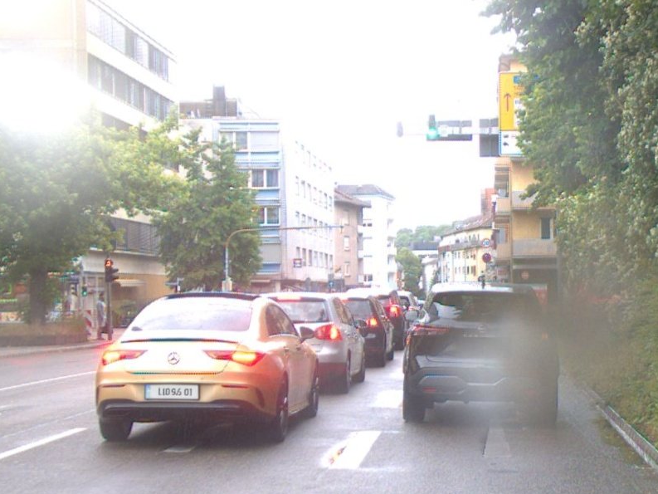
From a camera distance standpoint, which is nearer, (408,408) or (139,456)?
(139,456)

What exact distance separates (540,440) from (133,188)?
33.7 metres

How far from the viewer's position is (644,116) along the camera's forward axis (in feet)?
43.2

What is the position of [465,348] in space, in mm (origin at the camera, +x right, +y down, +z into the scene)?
(1503, 1067, 14718)

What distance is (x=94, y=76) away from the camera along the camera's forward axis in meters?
81.9

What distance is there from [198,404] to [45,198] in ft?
110

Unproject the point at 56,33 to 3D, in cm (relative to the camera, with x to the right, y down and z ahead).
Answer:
(-1544, -1161, 7982)

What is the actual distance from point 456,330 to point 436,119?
119ft

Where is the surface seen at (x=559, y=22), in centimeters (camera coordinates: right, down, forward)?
(301, -280, 1739)

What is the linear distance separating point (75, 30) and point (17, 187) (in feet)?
119

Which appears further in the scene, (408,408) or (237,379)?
(408,408)

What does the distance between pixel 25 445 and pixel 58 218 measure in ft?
113

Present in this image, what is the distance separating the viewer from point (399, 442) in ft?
45.8

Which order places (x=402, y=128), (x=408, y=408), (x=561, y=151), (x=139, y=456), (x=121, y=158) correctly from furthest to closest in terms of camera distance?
(x=402, y=128) → (x=121, y=158) → (x=561, y=151) → (x=408, y=408) → (x=139, y=456)

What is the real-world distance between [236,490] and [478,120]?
41.0 metres

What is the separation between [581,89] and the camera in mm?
17919

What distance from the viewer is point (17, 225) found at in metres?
46.3

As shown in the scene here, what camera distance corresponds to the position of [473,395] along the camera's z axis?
1462 cm

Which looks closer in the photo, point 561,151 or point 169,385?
point 169,385

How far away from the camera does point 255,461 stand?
489 inches

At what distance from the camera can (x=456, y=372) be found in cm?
1467

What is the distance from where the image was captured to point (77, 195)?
146ft

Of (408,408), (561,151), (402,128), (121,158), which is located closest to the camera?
(408,408)
